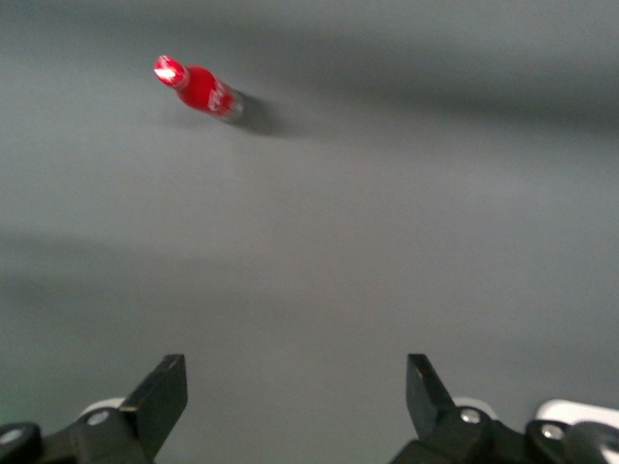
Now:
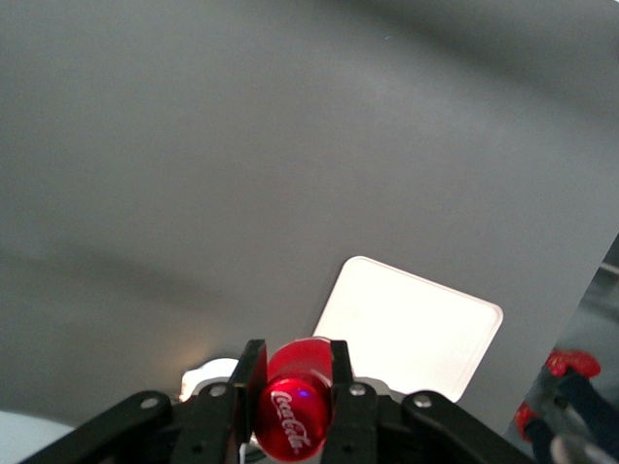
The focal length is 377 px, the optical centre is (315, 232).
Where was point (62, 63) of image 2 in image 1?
[181, 256]
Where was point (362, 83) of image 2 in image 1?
[516, 195]
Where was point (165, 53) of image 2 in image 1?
[282, 220]
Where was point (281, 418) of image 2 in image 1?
moved
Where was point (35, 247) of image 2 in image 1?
[182, 448]
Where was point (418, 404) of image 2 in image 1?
on the gripper
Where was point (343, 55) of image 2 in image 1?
[485, 171]
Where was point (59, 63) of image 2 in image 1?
[178, 257]
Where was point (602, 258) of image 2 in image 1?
out of view
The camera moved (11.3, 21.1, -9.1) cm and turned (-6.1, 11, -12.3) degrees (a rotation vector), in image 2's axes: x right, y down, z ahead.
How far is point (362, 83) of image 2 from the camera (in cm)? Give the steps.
Same point in image 1: (516, 195)
Lens distortion: small
With the camera's turn undone = (516, 195) rotated by (6.1, -11, 12.3) degrees = (440, 192)
Shift in y = 192 − 83 = 109 px
Pixels from centre = 192 − 232 = -40 px
Depth = (focal length × move down − pixels from centre × move ahead) / shift = (377 × 21.1 − (-40) × (-9.1)) / 109 = (7954.7 − 364) / 109 = 7590.7 / 109 = 69.6 cm
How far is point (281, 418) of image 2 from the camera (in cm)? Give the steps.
Same point in image 1: it moved, so can't triangulate
Depth by eye ≈ 13.2 cm
